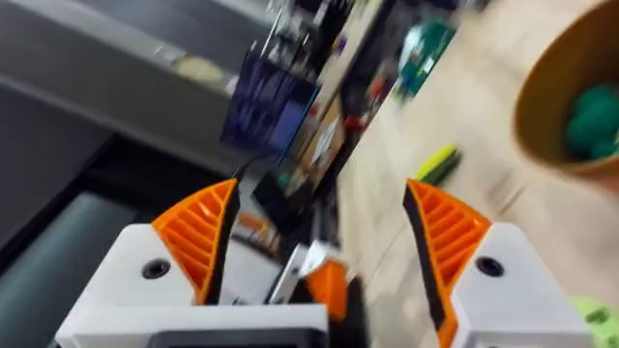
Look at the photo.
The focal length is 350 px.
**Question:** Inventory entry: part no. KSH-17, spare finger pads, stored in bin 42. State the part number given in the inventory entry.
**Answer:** KSH-17

**Question:** Please verify whether the lens is less than 3 ft from point x=461, y=195. (Y/N)
**Answer:** Y.

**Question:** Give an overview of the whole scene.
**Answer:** A gripper with white and orange fingers is held over a pale tabletop, with the view tilted at a steep angle. A small yellow and green object lies on the table, and a brownish-yellow bowl-like container with something teal inside is at the right. The blurry background shows a dark screen and assorted clutter.

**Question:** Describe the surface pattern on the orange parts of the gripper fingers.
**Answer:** The orange parts have a row of raised ridges separated by darker grooves.

**Question:** Of point x=322, y=187 and the yellow vegetable near x=436, y=161, which is a longer way from the camera?
**Answer:** Point x=322, y=187.

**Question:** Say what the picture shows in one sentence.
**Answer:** A tilted, blurry view past two white and orange gripper fingers shows a light table with a few colourful objects and a cluttered room behind it.

